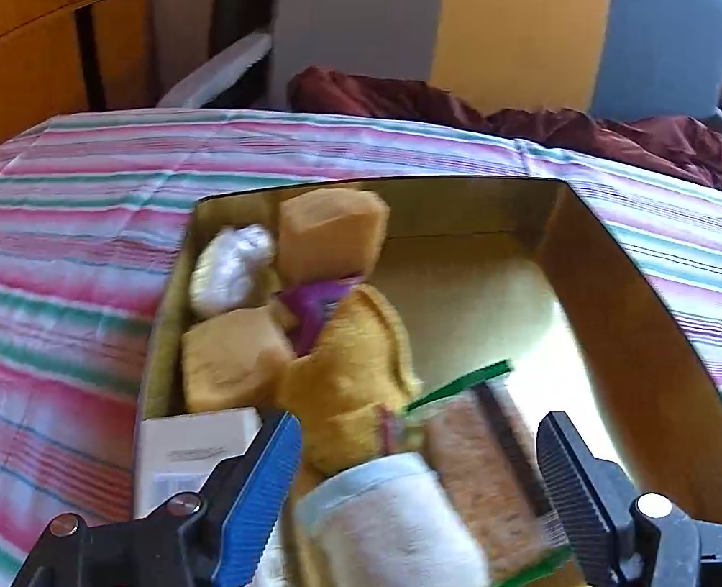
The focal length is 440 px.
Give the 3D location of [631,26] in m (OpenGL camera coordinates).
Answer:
(0.594, 0.622, -0.733)

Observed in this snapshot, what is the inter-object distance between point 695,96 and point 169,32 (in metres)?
1.517

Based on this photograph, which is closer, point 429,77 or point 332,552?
point 332,552

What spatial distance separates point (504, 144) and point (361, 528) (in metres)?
0.427

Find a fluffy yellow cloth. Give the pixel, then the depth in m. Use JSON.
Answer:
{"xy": [356, 371], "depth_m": 0.175}

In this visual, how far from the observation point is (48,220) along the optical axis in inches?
14.14

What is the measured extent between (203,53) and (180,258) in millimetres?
1248

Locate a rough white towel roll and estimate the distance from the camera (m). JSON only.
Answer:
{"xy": [399, 558], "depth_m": 0.131}

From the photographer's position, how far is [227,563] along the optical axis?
68 millimetres

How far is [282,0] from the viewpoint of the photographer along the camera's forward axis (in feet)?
2.753

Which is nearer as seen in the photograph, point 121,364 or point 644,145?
point 121,364

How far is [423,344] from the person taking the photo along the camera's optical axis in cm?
26.1

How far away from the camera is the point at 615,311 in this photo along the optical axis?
256mm

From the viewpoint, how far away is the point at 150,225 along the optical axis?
0.347 m

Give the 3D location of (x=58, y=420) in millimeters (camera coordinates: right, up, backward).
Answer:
(-189, -76, -217)

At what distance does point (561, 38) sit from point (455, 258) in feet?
2.632

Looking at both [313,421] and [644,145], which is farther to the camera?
[644,145]

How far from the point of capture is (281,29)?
2.880 ft

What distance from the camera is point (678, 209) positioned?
1.301 ft

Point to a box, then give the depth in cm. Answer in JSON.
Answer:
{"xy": [643, 299], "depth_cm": 22.7}
